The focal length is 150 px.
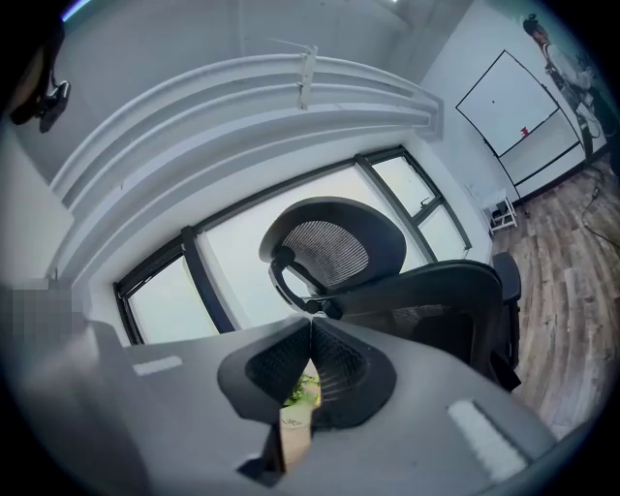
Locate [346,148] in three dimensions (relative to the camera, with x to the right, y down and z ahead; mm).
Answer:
(294, -846, 1126)

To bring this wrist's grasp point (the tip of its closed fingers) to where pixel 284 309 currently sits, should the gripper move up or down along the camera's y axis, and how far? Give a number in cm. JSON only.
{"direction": "down", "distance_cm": 37.4}

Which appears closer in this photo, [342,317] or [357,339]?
[357,339]

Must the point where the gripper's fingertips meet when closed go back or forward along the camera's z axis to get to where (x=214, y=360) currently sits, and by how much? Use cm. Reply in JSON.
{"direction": "back", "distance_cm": 6.0}

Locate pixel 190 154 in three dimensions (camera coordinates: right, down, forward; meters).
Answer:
(-0.746, -0.554, 0.648)

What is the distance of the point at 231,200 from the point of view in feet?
3.085

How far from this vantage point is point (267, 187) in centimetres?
106.8

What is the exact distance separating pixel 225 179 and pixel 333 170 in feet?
3.065

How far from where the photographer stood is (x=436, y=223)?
1.354 meters

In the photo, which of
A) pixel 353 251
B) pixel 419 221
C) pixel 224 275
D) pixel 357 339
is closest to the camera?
pixel 357 339

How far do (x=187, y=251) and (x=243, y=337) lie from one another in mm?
1094

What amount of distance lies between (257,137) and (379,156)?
125.7 cm

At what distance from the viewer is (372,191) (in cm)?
131.7

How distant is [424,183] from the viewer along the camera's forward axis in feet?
4.874

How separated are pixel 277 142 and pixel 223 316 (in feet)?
3.882

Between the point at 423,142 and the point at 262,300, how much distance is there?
2.323m

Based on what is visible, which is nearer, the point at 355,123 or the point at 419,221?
the point at 355,123

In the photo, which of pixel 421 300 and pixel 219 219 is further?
pixel 219 219

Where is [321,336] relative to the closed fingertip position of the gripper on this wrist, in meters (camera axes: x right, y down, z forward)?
(0.013, 0.009, -0.018)

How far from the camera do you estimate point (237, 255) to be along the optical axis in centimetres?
95.5

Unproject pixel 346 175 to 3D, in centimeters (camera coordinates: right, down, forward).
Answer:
(32.4, -67.0, 131.1)

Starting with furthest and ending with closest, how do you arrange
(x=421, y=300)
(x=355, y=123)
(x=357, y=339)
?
1. (x=355, y=123)
2. (x=421, y=300)
3. (x=357, y=339)

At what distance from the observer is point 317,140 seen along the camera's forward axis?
931mm

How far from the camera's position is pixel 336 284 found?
240 mm

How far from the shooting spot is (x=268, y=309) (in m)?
0.898

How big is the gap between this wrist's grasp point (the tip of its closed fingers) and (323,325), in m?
0.022

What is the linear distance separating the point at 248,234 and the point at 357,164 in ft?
4.033
